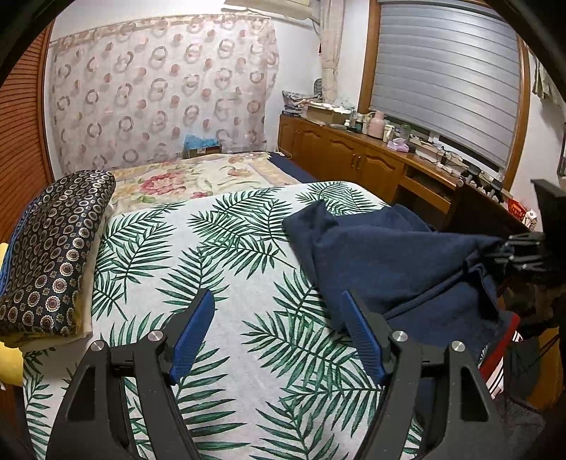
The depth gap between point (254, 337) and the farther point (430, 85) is eighty-six centimetres.
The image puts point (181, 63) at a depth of one hundred twenty-six centimetres.
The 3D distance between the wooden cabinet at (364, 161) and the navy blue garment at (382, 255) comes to one hundred thirty-five centimetres.
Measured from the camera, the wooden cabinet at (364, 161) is one hundred thirty-five centimetres away.
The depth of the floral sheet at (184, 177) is one hundred six centimetres.
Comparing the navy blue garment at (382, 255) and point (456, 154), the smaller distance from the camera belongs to the navy blue garment at (382, 255).
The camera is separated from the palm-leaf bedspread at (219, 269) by twenty-three centimetres.
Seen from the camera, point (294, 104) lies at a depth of one hundred eighty-three centimetres.
